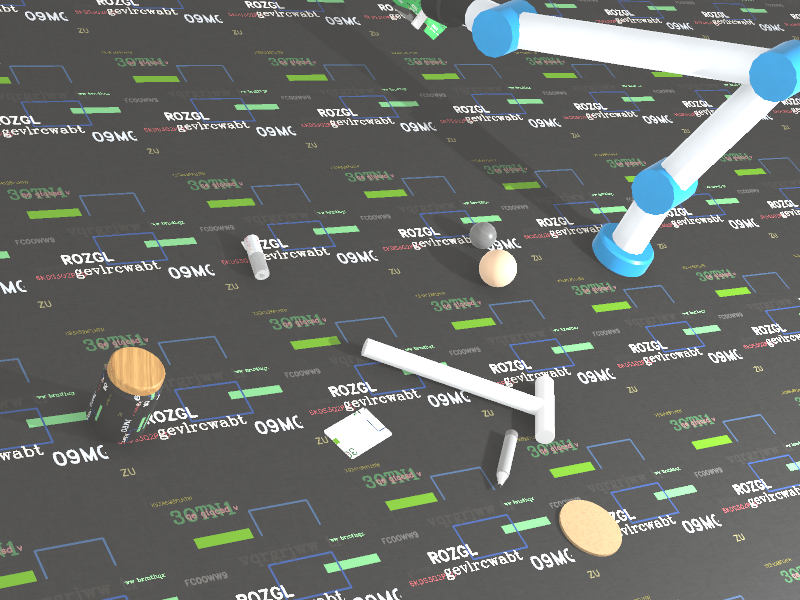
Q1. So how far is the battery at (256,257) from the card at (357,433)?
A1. About 0.31 meters

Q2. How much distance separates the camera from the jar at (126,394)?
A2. About 1.96 meters

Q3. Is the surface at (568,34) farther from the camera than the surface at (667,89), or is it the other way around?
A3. The surface at (667,89)

